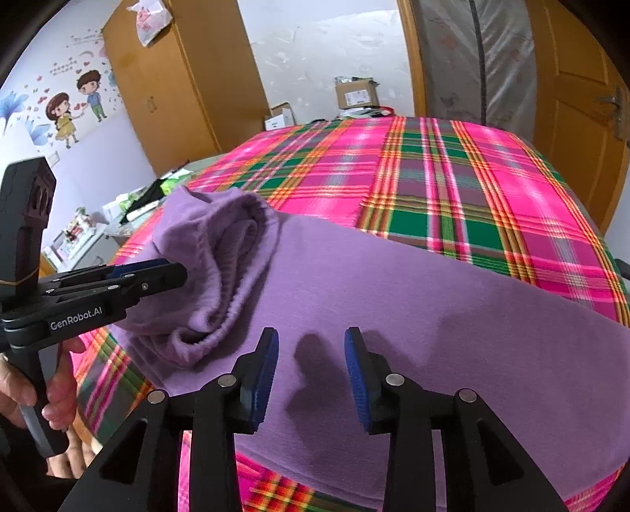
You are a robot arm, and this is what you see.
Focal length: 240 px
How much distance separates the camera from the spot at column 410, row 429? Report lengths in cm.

The range from the camera to the spot at column 410, row 429 is 5.2 centimetres.

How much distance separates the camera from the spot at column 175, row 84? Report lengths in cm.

The range from the camera to the spot at column 175, row 84 is 85.0 centimetres.

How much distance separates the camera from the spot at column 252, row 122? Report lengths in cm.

The range from the camera to the spot at column 252, row 122 is 129.4 centimetres.

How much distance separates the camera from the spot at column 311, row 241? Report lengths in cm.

The range from the camera to the spot at column 311, row 241 is 20.7 centimetres.

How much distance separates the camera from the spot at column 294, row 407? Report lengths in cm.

The range from the camera to the spot at column 294, row 407 is 12.3 centimetres.

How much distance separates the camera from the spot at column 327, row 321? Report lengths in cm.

The range from the camera to the spot at column 327, row 321 is 15.5 centimetres.

